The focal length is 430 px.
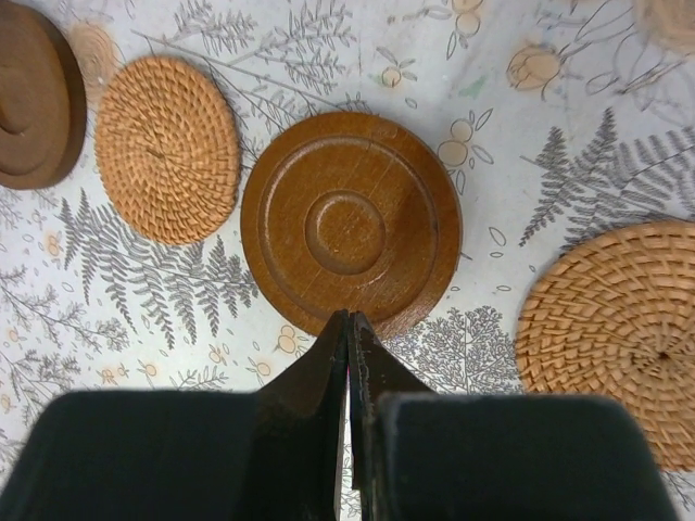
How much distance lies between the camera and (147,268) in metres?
0.26

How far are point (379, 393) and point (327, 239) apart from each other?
136mm

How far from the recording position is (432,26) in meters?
0.17

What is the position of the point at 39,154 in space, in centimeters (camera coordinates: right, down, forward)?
(-19.0, -6.8, 25.6)

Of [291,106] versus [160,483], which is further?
[291,106]

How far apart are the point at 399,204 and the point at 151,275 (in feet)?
0.54

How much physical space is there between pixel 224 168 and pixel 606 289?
18.4 centimetres

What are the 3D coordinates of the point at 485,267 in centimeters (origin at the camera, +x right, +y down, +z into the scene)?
(6.0, 0.1, 19.0)

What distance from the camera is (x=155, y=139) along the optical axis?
0.23m

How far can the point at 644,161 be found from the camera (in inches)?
6.31

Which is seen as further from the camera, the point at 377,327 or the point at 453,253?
the point at 377,327

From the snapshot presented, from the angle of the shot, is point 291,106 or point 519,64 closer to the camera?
point 519,64

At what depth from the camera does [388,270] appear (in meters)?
0.20

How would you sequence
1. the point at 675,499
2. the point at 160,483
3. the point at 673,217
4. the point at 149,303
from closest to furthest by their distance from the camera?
the point at 160,483 → the point at 673,217 → the point at 675,499 → the point at 149,303

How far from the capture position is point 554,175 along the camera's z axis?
0.17m

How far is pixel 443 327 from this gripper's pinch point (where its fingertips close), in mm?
70

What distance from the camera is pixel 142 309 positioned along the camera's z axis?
0.27 meters

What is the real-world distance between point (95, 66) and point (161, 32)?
52 millimetres

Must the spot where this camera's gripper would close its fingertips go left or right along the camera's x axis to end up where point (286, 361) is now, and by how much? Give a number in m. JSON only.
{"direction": "left", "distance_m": 0.036}

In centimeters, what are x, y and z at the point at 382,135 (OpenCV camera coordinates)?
(1.3, -5.6, 18.2)

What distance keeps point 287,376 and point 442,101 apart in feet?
0.46

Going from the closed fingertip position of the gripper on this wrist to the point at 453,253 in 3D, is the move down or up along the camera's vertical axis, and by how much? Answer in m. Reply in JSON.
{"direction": "up", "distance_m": 0.024}

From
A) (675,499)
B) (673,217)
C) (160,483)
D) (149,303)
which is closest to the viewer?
(160,483)

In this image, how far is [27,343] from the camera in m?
0.32

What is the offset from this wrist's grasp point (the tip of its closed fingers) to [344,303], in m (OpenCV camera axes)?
(-0.003, 0.000, 0.059)

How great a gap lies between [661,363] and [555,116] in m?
0.11

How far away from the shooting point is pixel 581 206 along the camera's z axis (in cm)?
17.1
